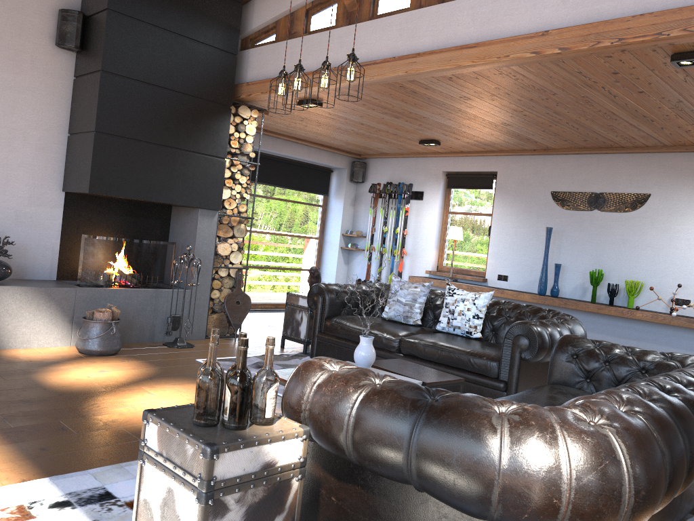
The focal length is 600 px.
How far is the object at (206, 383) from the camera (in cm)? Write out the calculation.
Endpoints: (215, 328), (206, 426)
True span ≈ 31.5 cm
Span in pixels = √((215 − 206)² + (426 − 328)²) = 98 px
Distance from the camera = focal length × true span / span in pixels = 600 × 31.5 / 98 = 192.9 cm
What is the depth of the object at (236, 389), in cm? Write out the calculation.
Endpoints: (240, 337), (235, 429)
True span ≈ 29.7 cm
Span in pixels = √((240 − 235)² + (429 − 337)²) = 92 px
Distance from the camera = focal length × true span / span in pixels = 600 × 29.7 / 92 = 193.7 cm
